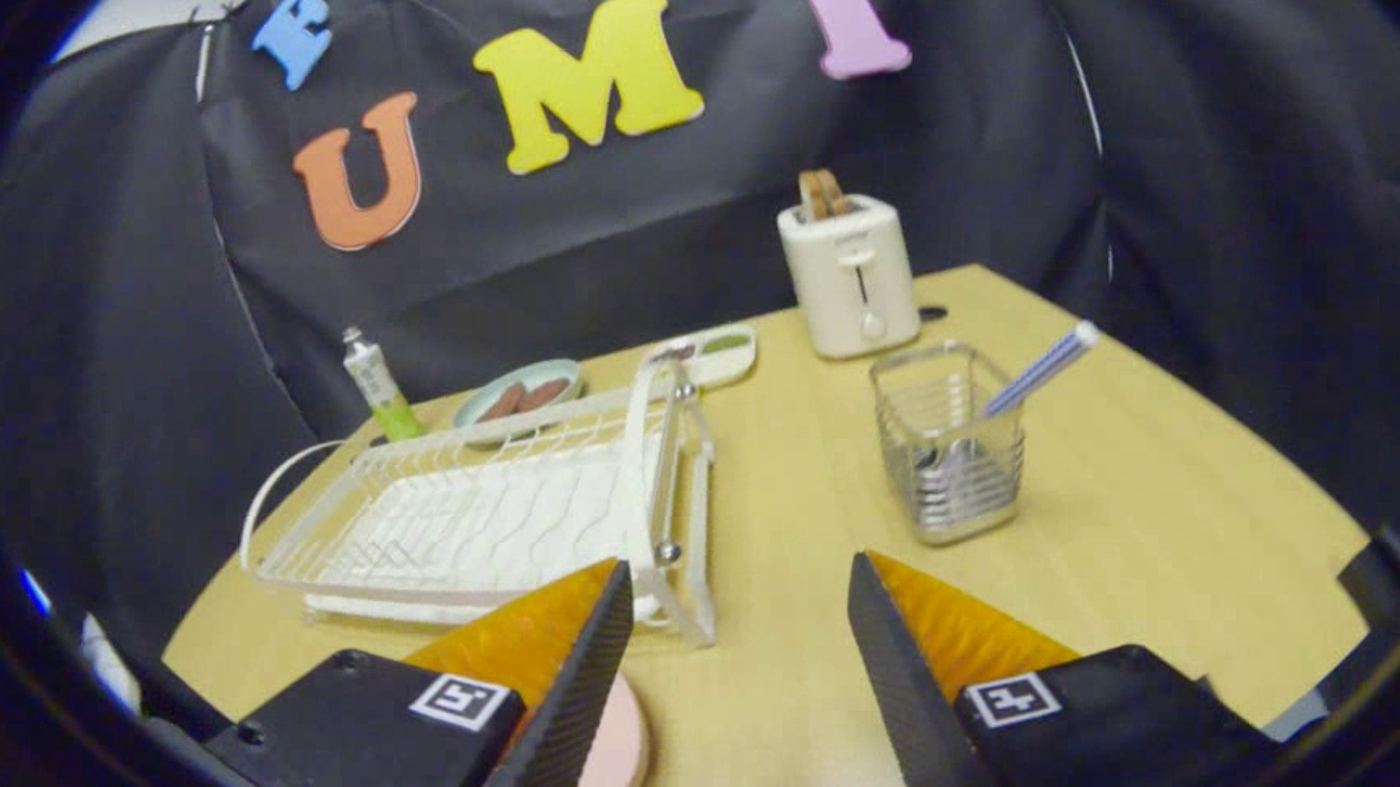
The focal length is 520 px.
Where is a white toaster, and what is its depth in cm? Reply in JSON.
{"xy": [849, 264], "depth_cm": 50.5}
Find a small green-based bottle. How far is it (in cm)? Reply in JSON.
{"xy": [367, 361], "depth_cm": 56.4}
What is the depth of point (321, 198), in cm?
69.0
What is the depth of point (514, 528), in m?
0.38
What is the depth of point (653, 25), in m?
0.66
